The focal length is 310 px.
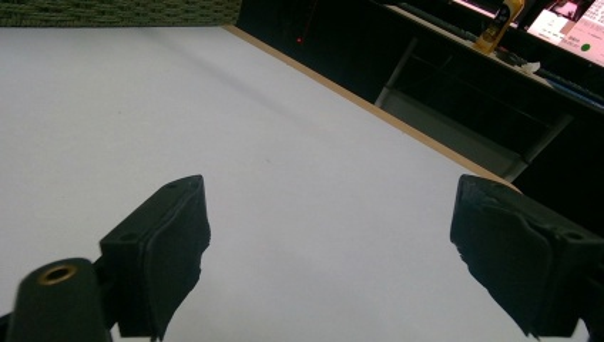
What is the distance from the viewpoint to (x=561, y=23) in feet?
4.118

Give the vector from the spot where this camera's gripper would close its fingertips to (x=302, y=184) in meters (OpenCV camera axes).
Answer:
(-0.008, 0.005, 0.147)

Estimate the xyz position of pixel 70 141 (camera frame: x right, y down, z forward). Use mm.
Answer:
(-152, -19, 202)

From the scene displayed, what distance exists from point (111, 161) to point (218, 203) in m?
0.074

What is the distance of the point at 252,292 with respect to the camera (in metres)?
0.168

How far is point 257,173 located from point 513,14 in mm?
1217

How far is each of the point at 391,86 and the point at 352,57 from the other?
1.029ft

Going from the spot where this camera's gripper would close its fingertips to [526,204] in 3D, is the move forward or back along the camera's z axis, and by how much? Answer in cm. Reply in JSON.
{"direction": "back", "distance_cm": 3.7}

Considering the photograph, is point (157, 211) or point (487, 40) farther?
point (487, 40)

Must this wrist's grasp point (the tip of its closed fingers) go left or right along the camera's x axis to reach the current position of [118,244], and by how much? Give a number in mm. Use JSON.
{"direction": "left", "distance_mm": 44}

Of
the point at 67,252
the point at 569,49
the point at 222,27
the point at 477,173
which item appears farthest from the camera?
the point at 569,49

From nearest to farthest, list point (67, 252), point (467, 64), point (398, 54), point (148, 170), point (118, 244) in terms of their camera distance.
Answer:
1. point (118, 244)
2. point (67, 252)
3. point (148, 170)
4. point (467, 64)
5. point (398, 54)

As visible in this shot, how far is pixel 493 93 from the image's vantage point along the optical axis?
1522mm

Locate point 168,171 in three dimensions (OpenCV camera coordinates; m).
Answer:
(-0.092, 0.001, 0.214)

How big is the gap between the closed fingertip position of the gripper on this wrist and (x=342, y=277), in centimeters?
10.8

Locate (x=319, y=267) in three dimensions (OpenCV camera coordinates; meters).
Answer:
(0.012, 0.062, 0.198)

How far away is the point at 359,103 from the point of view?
51.9 cm

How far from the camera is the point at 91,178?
0.186 metres

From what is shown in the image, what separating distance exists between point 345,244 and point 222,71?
260 mm

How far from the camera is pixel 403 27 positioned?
1.054 m

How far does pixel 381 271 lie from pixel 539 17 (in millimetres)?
1579

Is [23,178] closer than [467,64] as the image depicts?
Yes

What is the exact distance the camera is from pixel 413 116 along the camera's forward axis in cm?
172.3

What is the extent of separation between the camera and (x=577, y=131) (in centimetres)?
142.0

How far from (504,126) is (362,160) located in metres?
1.567

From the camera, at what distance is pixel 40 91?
0.751ft
